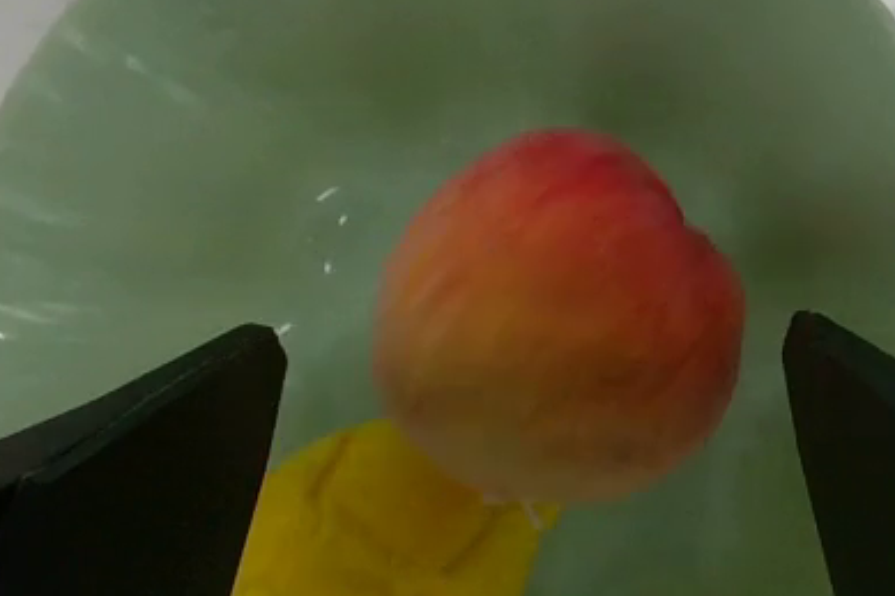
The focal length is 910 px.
Tell me the sideways distance I'd have to cover to line up with the peach at pixel (560, 341).
With respect to the gripper tips, the lateral displacement of the peach at pixel (560, 341) is 0.5 cm right.
Tell me the sideways distance I'd have to cover to line up with the pale green fruit bowl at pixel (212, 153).
Compared with the fingertips, the pale green fruit bowl sits off to the side by 7.4 cm left.
What is the forward (approach-axis) distance from the jaw tips to the pale green fruit bowl?
For the fingertips to be even with the pale green fruit bowl, the arm must advance 6.4 cm.
